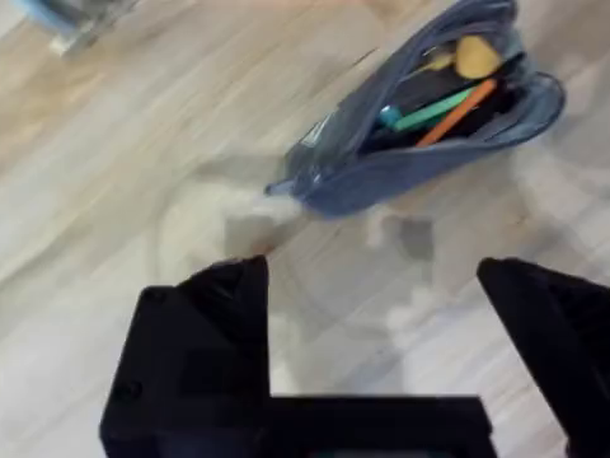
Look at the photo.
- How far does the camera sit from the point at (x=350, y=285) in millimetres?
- 441 mm.
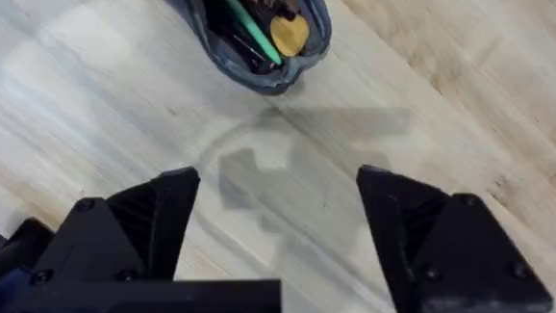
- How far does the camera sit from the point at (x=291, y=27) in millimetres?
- 351 mm.
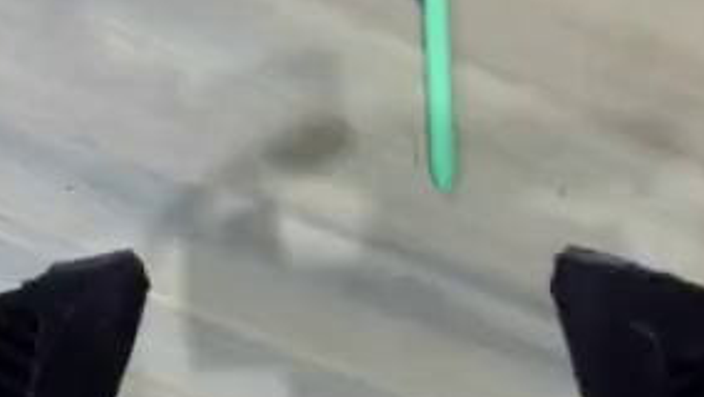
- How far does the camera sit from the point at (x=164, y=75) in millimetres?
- 382 mm.
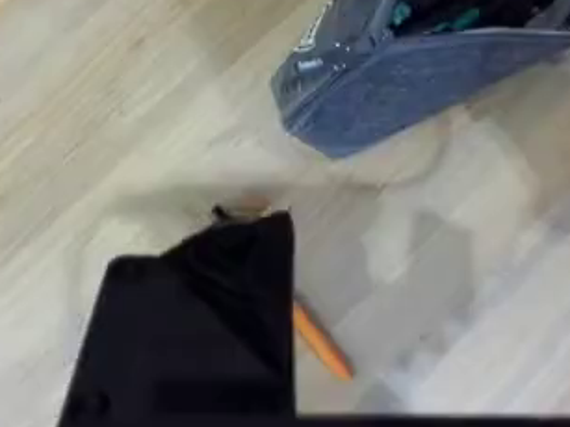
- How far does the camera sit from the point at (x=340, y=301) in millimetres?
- 466 mm.
